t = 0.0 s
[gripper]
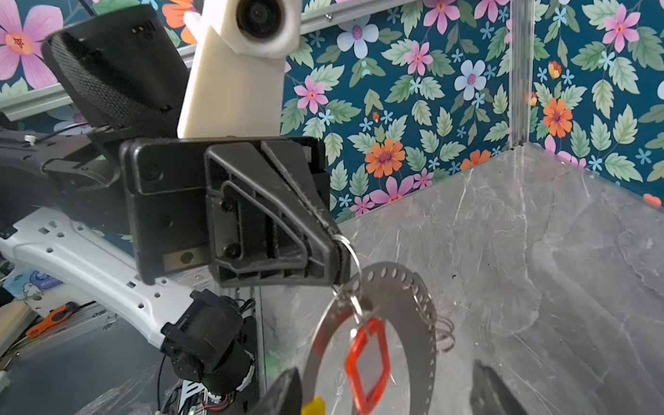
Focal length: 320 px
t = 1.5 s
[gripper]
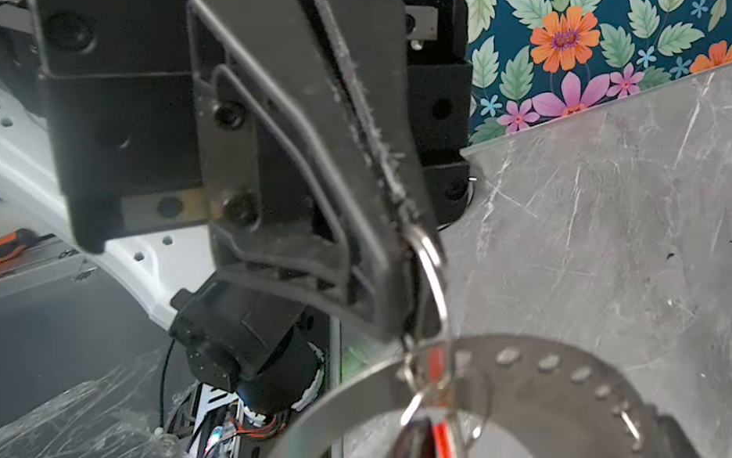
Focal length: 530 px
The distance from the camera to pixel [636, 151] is 0.576 m.
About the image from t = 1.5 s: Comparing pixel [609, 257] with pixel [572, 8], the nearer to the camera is pixel [609, 257].
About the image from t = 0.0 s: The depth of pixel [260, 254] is 0.165 m.
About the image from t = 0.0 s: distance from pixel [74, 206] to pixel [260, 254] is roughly 0.161 m
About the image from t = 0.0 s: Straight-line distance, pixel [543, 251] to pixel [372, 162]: 0.414 m.
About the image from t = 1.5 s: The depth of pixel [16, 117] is 0.417 m.
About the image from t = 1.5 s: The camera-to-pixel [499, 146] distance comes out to 0.672 m.
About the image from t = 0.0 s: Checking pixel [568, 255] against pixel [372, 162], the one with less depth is pixel [568, 255].
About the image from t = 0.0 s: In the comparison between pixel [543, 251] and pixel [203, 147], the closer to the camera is pixel [203, 147].
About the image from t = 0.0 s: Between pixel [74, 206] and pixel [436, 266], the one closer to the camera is pixel [74, 206].
